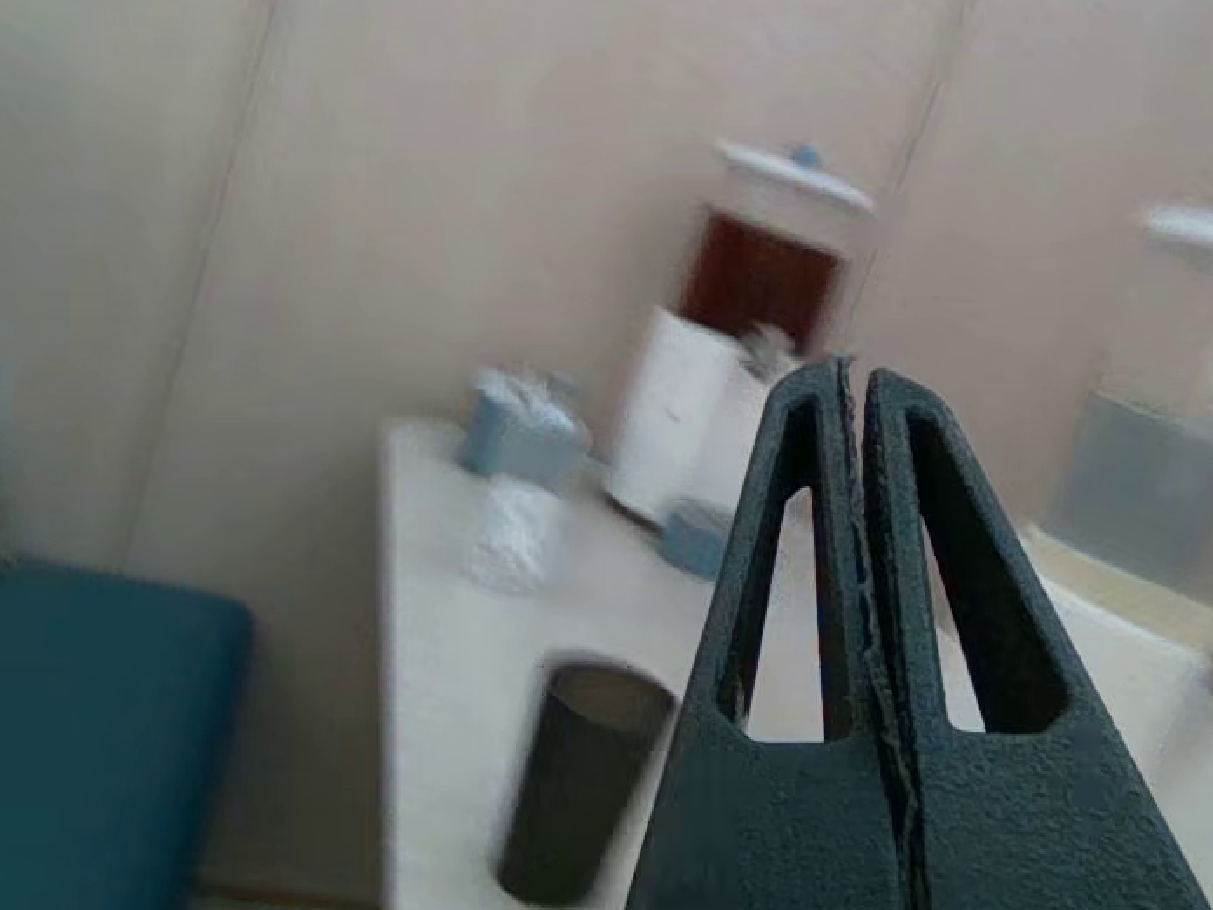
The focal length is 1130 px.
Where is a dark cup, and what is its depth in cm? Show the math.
Location: (603, 706)
Edges: (538, 903), (618, 665)
Span in the image = sqrt((618 - 538)^2 + (903 - 665)^2) = 251 px
Real span: about 13.3 cm
Distance = focal length * real span / span in the image = 1130 * 13.3 / 251 = 59.9 cm
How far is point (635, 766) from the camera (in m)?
0.588
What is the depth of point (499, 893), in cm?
60.4
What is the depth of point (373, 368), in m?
1.624
